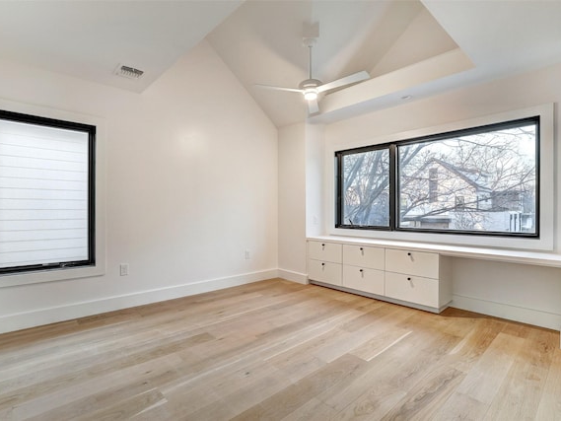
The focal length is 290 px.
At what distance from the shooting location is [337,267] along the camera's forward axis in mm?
4138

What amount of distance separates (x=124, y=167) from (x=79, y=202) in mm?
599

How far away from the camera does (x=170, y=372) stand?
2048 mm

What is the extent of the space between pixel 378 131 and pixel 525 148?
164cm

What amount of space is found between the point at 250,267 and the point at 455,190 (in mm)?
2954

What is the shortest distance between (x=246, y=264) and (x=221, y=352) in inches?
86.9

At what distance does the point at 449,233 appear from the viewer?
355 cm

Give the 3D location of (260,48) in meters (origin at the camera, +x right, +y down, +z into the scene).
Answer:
(-0.26, -2.09, 3.79)

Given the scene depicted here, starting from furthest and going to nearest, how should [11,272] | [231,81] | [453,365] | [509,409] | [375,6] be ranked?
1. [231,81]
2. [375,6]
3. [11,272]
4. [453,365]
5. [509,409]

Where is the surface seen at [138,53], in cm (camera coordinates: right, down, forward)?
(-129, -143, 263)

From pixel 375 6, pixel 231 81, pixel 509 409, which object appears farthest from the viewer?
pixel 231 81

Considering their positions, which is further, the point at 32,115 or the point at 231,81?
the point at 231,81

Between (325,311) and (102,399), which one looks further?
(325,311)

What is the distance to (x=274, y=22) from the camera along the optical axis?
3.40 m

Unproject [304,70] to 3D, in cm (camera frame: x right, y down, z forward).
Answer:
(30, -180, 379)

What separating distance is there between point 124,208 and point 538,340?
422cm

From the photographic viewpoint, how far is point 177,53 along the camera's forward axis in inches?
106

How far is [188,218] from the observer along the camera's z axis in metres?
3.87

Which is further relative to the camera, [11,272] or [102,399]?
[11,272]

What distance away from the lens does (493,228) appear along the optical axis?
3273 millimetres

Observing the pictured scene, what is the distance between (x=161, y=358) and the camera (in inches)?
87.8

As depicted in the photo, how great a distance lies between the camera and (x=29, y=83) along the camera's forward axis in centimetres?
273

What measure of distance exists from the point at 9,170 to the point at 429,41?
4.63 meters
